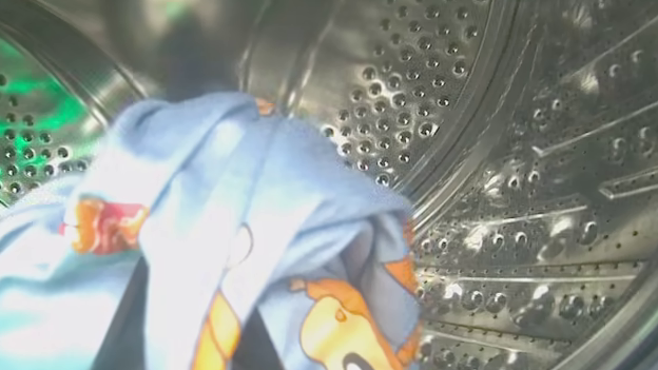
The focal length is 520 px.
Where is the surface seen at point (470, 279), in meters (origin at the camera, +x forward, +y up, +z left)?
(0.386, -0.066, -0.095)

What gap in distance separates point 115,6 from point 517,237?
1.012ft

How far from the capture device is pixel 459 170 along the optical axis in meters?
0.435

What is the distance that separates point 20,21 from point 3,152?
0.343 feet

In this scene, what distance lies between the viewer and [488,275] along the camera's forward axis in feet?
1.235

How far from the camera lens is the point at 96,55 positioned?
13.50 inches

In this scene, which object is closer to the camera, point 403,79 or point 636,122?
point 636,122

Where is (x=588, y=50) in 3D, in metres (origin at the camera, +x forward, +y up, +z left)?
(0.367, 0.083, -0.157)

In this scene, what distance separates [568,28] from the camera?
1.239 ft

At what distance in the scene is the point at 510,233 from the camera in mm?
381

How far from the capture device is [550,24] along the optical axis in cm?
38.8

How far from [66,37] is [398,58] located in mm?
239

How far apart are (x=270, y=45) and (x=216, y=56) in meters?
0.038

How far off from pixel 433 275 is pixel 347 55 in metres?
0.173

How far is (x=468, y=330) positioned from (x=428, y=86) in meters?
0.178

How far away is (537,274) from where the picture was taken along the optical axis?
351 millimetres

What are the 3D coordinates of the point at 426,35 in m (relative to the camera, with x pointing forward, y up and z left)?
(0.401, 0.107, -0.067)

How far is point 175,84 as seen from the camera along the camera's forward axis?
14.01 inches

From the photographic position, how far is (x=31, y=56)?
34.0 cm
